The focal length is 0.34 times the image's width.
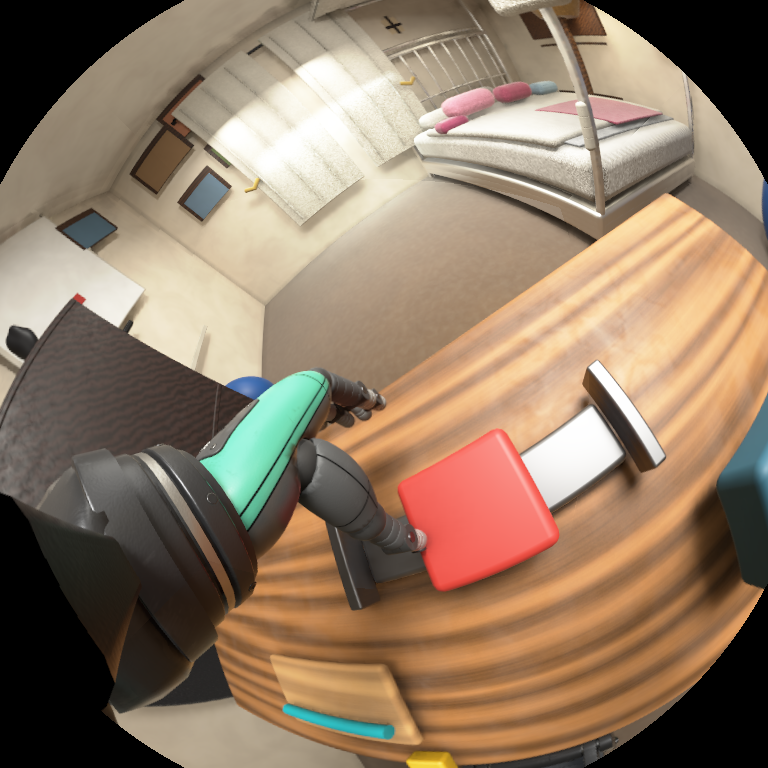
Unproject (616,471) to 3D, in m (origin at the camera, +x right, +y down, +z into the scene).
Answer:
(0.204, 0.077, 0.155)

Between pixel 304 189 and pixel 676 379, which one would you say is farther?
pixel 304 189

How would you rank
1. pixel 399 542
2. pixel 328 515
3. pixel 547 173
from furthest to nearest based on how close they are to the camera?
1. pixel 547 173
2. pixel 399 542
3. pixel 328 515

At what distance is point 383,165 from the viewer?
2095 millimetres

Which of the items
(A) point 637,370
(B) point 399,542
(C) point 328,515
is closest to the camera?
(C) point 328,515

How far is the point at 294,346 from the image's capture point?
2082 millimetres

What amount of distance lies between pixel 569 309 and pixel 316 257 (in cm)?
301.2

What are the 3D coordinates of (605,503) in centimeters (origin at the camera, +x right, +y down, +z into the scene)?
(19.1, 10.3, 15.0)

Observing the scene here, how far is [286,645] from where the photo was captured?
0.761ft

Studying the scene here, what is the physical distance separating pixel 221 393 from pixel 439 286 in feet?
4.387

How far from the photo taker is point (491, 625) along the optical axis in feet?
0.498

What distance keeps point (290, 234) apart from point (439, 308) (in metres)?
2.075

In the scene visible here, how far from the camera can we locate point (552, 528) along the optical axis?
0.114m

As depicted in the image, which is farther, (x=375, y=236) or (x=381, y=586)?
(x=375, y=236)

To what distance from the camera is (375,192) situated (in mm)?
2326

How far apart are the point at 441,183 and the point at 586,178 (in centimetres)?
181.0

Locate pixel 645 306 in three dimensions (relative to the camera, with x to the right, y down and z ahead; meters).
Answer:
(0.295, -0.088, 0.178)

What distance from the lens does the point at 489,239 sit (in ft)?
4.618

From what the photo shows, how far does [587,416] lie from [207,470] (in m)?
0.246

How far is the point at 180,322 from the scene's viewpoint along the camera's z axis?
159.7cm

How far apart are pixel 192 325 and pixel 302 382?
226.7cm

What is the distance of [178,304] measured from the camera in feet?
5.400

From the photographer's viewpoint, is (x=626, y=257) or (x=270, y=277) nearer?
(x=626, y=257)
